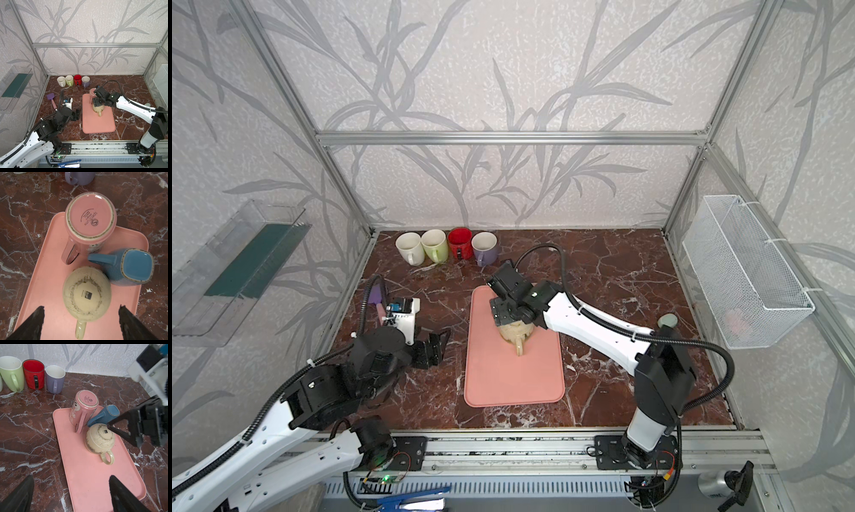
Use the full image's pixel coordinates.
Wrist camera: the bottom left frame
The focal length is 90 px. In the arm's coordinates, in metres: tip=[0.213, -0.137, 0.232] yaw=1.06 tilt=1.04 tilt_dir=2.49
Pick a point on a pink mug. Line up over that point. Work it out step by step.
Pink mug: pixel (85, 402)
Spot straight below the gripper: (53, 488)
Gap right in the image ≈ 0.072 m
Gap up in the image ≈ 0.229 m
Image right, in the arm's axes = (cos(yaw), sin(yaw)) = (cos(1.06), sin(1.06)) = (0.489, 0.872)
Image up, in the arm's axes = (-sin(yaw), cos(yaw)) = (-0.872, 0.489)
Move = gap right × image right + gap up × image up = 0.072 × (0.489, 0.872) + 0.229 × (-0.872, 0.489) = (-0.164, 0.175) m
Target = tip + move = (0.213, -0.137) + (-0.164, 0.175) = (0.049, 0.038) m
Distance to move = √((-0.164)² + 0.175²) = 0.240 m
Lined up already (within 0.02 m)? 0.240 ≥ 0.02, so no
